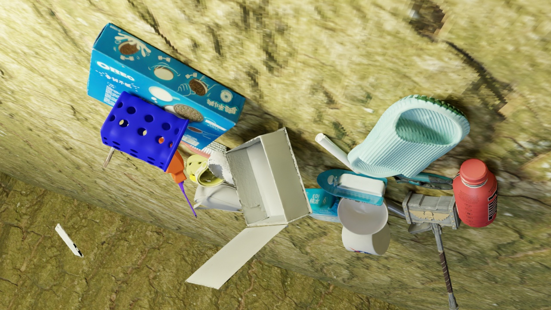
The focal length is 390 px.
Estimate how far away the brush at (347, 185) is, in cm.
77.4
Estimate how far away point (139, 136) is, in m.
0.611
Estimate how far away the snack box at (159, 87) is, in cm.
67.9
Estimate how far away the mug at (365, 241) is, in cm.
103.6
